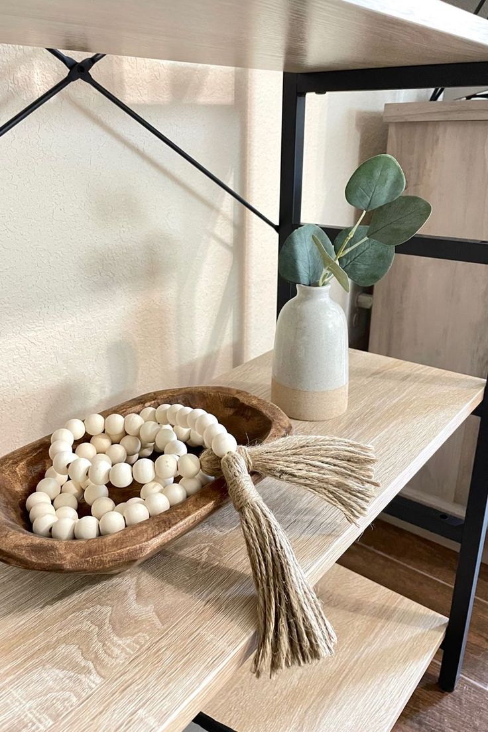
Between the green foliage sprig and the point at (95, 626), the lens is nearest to the point at (95, 626).
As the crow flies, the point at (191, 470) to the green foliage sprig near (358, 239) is 0.293 m.
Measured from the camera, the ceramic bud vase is 0.851 m away.
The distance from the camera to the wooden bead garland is 0.704 m.
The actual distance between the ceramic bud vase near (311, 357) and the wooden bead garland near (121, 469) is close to 0.230 m.
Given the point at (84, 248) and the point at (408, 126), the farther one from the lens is the point at (408, 126).
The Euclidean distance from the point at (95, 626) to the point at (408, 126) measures 0.893 m.
